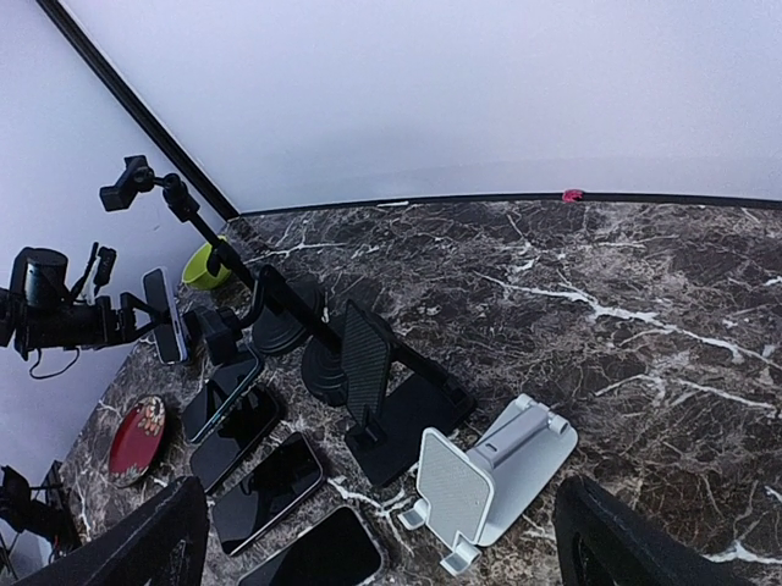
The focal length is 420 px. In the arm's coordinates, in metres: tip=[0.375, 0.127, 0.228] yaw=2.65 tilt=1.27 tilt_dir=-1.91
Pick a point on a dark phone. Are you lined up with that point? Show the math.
Dark phone: at (288, 475)
Going straight down, the gripper lands at: (528, 571)
Gap right in the picture ≈ -0.212 m
Gap up in the picture ≈ 0.112 m
Picture right, in the arm's axes = (cos(yaw), sin(yaw)) = (cos(2.65), sin(2.65)) = (-0.882, 0.472)
Picture up, in the arm's axes = (-sin(yaw), cos(yaw)) = (-0.472, -0.882)
Move = gap right × picture right + gap up × picture up = -0.212 × (-0.882, 0.472) + 0.112 × (-0.472, -0.882) = (0.134, -0.199) m
Target = tip + move = (0.375, 0.127) + (0.134, -0.199) = (0.509, -0.072) m
Length of the move = √(0.134² + (-0.199)²) = 0.240 m
Lined up (within 0.02 m)? 0.240 ≥ 0.02, so no
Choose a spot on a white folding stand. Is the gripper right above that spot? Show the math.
White folding stand: at (477, 491)
Going straight down, the gripper lands at: (528, 571)
Gap right in the picture ≈ -0.013 m
Gap up in the picture ≈ 0.046 m
Picture right, in the arm's axes = (cos(yaw), sin(yaw)) = (cos(2.65), sin(2.65)) = (-0.882, 0.472)
Picture up, in the arm's axes = (-sin(yaw), cos(yaw)) = (-0.472, -0.882)
Move = gap right × picture right + gap up × picture up = -0.013 × (-0.882, 0.472) + 0.046 × (-0.472, -0.882) = (-0.010, -0.047) m
Target = tip + move = (0.375, 0.127) + (-0.010, -0.047) = (0.365, 0.080) m
Length of the move = √((-0.010)² + (-0.047)²) = 0.048 m
Lined up (within 0.02 m)? 0.048 ≥ 0.02, so no
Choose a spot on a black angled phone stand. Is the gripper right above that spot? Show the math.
Black angled phone stand: at (384, 438)
Going straight down, the gripper lands at: (528, 571)
Gap right in the picture ≈ -0.084 m
Gap up in the picture ≈ 0.107 m
Picture right, in the arm's axes = (cos(yaw), sin(yaw)) = (cos(2.65), sin(2.65)) = (-0.882, 0.472)
Picture up, in the arm's axes = (-sin(yaw), cos(yaw)) = (-0.472, -0.882)
Move = gap right × picture right + gap up × picture up = -0.084 × (-0.882, 0.472) + 0.107 × (-0.472, -0.882) = (0.024, -0.134) m
Target = tip + move = (0.375, 0.127) + (0.024, -0.134) = (0.399, -0.007) m
Length of the move = √(0.024² + (-0.134)²) = 0.136 m
Lined up (within 0.02 m)? 0.136 ≥ 0.02, so no
